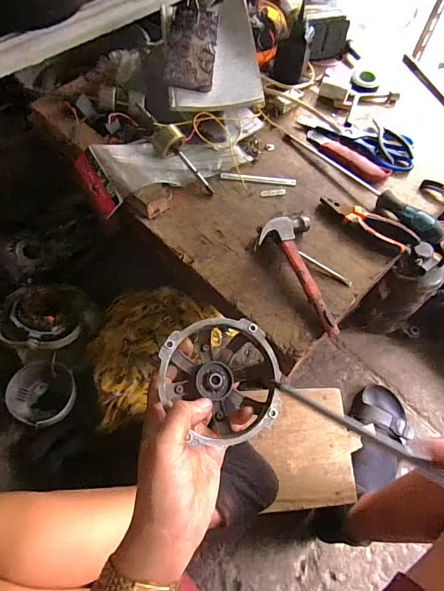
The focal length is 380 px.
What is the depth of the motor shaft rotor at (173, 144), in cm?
59.6
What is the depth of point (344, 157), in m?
0.633
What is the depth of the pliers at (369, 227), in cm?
57.7
